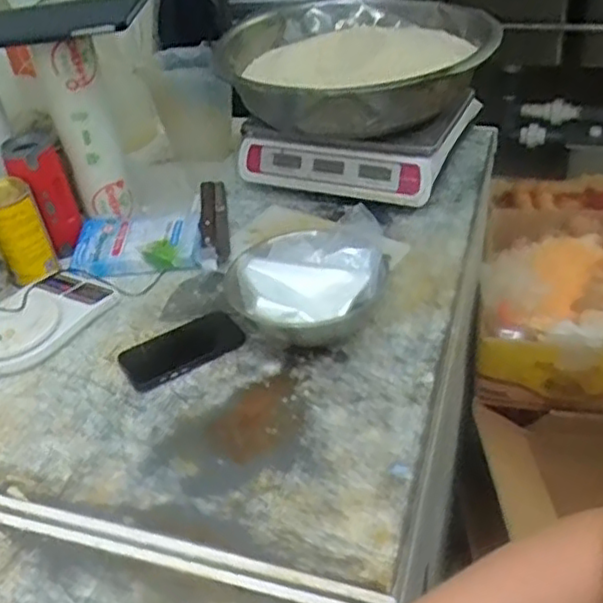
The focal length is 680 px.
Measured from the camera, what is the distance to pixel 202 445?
741mm

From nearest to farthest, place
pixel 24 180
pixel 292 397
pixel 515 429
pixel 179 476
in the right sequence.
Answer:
pixel 179 476
pixel 292 397
pixel 24 180
pixel 515 429

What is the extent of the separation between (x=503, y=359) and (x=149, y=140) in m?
0.80

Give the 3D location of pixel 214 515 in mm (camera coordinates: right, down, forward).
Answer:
(-84, 207, 658)

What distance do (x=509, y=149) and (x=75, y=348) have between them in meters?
2.24

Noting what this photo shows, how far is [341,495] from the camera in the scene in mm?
669

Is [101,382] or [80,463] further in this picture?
[101,382]

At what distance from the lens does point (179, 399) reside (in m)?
0.80

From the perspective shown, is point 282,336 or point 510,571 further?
point 282,336

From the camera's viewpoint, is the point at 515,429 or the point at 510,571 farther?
the point at 515,429

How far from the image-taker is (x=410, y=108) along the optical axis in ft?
3.36

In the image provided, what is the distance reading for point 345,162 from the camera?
1.08m

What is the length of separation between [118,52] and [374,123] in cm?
59.8

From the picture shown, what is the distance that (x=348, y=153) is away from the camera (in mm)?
1072

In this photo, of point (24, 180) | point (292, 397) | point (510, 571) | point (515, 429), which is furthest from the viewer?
point (515, 429)

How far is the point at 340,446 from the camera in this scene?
0.72m

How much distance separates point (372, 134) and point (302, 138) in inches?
4.66

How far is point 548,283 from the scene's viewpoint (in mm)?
1229

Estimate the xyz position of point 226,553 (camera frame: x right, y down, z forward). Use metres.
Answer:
(-0.069, 0.232, 0.626)

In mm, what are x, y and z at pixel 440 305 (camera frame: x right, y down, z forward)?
(188, 5, 927)

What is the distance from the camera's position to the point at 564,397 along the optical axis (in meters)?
1.17

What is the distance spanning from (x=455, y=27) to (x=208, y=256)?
1.943 feet

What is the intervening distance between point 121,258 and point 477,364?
62.5cm
